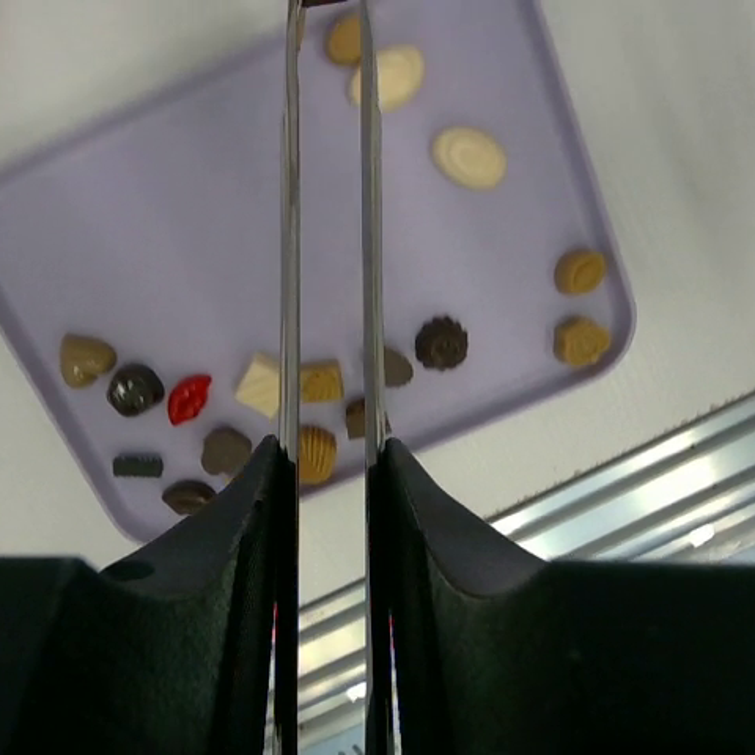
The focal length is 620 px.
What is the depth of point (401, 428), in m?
0.343
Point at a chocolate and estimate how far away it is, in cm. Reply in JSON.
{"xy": [441, 345], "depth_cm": 31.6}
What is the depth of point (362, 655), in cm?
38.3
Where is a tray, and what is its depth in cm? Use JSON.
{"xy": [129, 235], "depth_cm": 31.4}
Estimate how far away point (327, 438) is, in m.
0.330
